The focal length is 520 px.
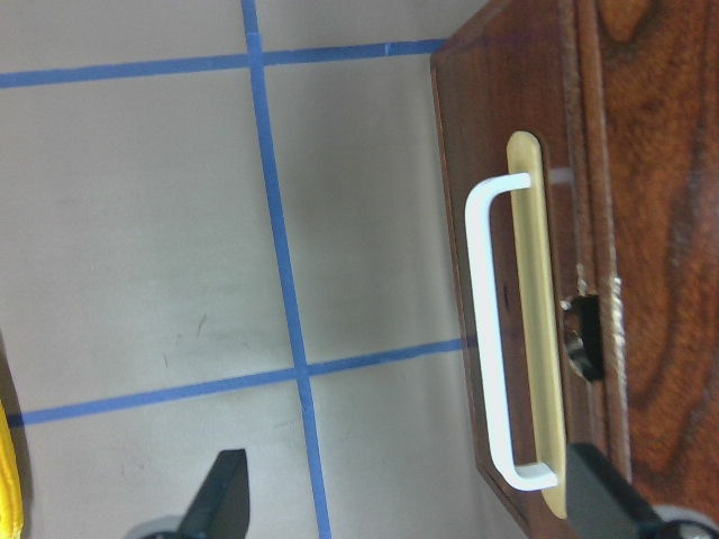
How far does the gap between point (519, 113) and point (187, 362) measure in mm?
297

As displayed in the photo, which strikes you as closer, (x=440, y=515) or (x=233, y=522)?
(x=233, y=522)

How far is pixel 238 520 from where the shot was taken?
0.134 metres

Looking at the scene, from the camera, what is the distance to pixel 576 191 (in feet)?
0.744

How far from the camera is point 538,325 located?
0.880 feet

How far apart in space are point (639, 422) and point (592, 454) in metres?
0.118

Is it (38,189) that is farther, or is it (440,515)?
(440,515)

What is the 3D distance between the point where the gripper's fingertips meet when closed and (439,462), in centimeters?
31.7

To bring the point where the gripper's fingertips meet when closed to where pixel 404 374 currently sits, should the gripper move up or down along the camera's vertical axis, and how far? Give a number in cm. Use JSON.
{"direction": "down", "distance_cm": 2.9}

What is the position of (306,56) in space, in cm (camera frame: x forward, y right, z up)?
(38.9, -4.2, 16.1)

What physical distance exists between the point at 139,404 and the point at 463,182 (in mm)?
297

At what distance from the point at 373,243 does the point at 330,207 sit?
0.044 meters

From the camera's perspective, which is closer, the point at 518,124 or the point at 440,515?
the point at 518,124

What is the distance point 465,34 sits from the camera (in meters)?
0.328

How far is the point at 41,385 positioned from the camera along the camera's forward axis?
388 millimetres

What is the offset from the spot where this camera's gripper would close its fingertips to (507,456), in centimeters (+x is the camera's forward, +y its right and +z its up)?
(11.6, 6.4, -4.1)

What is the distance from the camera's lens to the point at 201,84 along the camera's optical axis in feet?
1.243

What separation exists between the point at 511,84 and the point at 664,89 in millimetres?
77

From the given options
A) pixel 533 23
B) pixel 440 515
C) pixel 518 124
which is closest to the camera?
pixel 533 23

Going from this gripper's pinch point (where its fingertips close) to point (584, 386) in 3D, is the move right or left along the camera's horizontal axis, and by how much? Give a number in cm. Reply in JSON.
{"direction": "right", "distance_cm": 9.3}

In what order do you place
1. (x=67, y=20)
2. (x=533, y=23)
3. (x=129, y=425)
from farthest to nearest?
(x=129, y=425)
(x=67, y=20)
(x=533, y=23)

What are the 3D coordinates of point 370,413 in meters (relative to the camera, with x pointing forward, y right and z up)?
(0.436, 0.006, -0.119)

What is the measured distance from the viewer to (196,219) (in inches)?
15.38

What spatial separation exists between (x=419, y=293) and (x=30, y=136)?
0.309 m

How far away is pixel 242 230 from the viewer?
0.397 metres

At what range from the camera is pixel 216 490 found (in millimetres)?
122

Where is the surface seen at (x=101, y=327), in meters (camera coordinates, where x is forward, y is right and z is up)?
(0.390, -0.195, -0.042)
